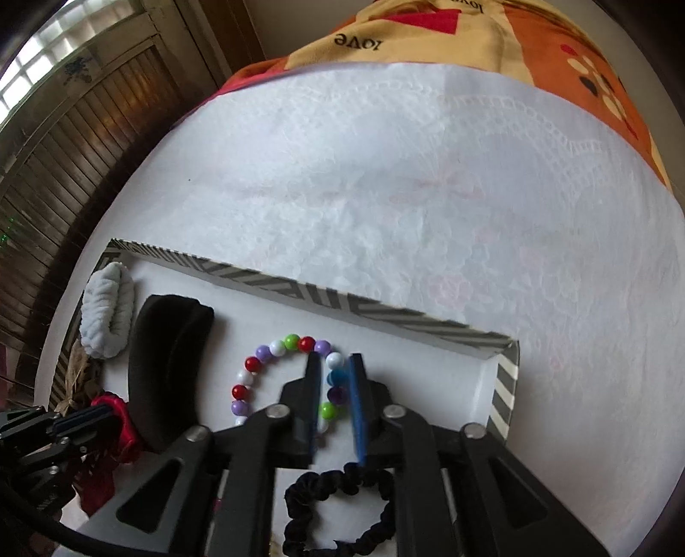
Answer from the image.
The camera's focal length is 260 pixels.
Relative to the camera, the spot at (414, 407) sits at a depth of 0.12 m.
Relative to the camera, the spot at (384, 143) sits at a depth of 0.17 m.
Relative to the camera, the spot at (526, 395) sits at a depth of 0.11 m.
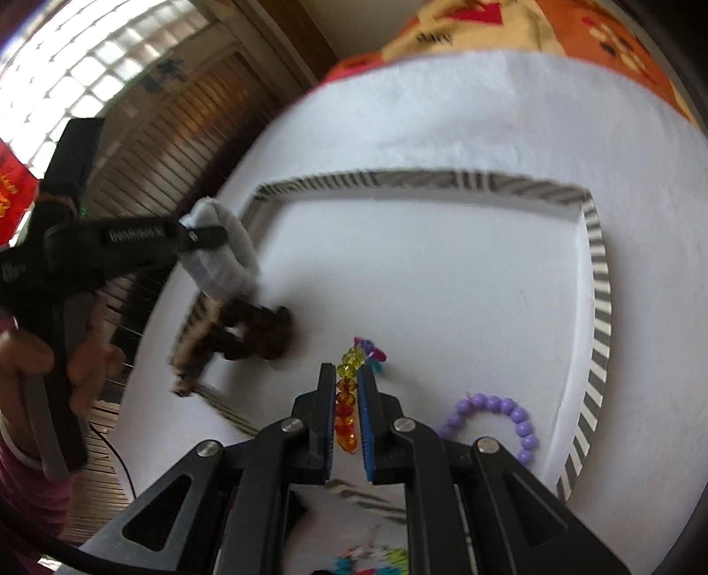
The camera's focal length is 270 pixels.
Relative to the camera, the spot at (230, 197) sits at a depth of 0.39 m.
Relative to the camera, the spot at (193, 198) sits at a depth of 0.47 m.
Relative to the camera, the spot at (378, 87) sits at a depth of 0.27 m.
